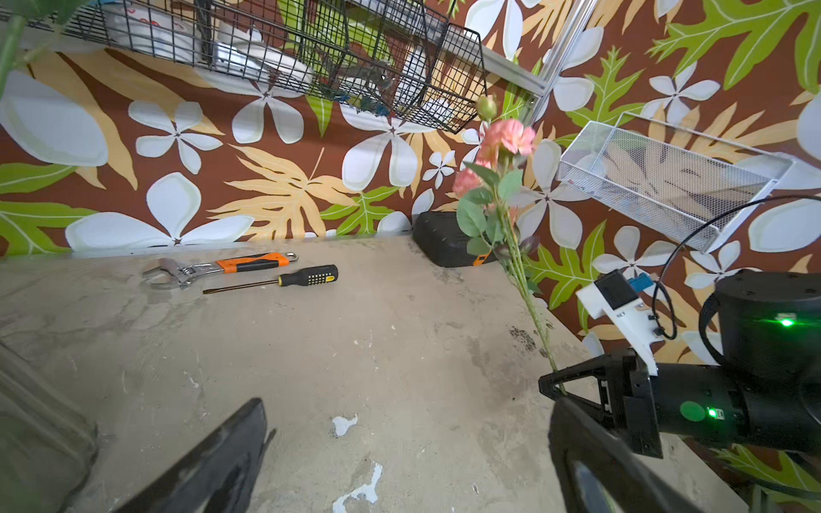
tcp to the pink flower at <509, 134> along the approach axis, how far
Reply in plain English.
Only counting the approach direction, the pink flower at <509, 134> is forward of the fingertip plane by 273 millimetres.
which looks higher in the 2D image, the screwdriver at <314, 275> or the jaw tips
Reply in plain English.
The screwdriver at <314, 275> is higher in the 2D image.
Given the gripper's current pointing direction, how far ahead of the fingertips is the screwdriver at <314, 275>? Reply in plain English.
The screwdriver lies ahead of the gripper tips, along the gripper axis, by 342 millimetres.
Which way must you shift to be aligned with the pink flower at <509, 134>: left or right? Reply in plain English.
The pink flower at <509, 134> lies to the gripper's right.
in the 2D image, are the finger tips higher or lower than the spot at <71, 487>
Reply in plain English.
In the 2D image, the finger tips appear higher than the spot at <71, 487>.
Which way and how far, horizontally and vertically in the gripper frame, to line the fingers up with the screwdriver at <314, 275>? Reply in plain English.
To center the screwdriver at <314, 275> on the tool axis, the gripper moves 153 millimetres left and 153 millimetres down.
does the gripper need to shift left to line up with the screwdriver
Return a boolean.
True
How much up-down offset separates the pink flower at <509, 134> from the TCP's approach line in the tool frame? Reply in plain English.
To line the gripper up with the pink flower at <509, 134> in its own frame, it must move 55 millimetres up.
